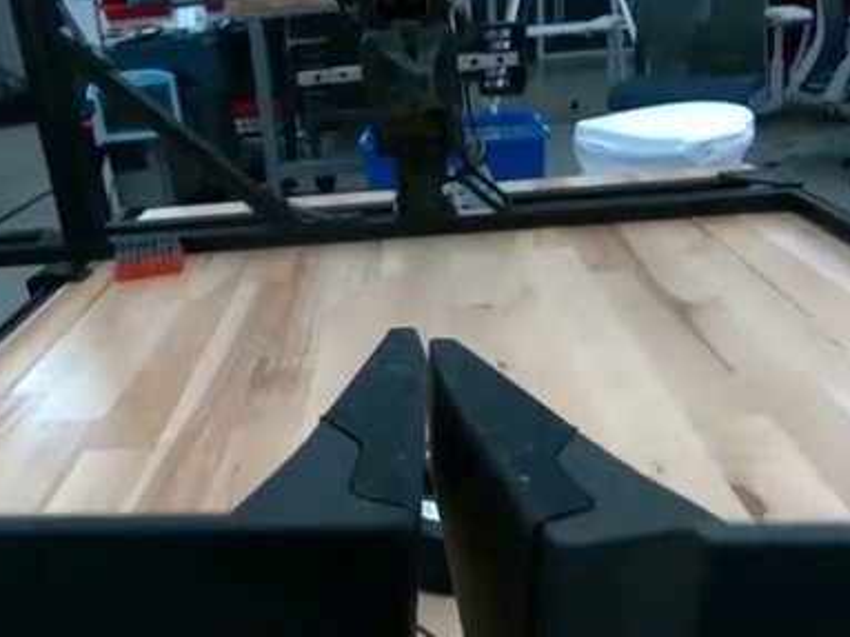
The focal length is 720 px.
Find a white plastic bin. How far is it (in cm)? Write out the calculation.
Location: (693, 134)
Edges: (575, 142), (752, 132)
Span in pixels = sqrt((752 - 575)^2 + (142 - 132)^2) = 177 px
Real span: about 41.5 cm
Distance from the camera = focal length * real span / span in pixels = 720 * 41.5 / 177 = 168.8 cm
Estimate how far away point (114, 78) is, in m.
0.700
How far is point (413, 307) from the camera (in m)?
0.581
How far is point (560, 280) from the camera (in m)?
0.600
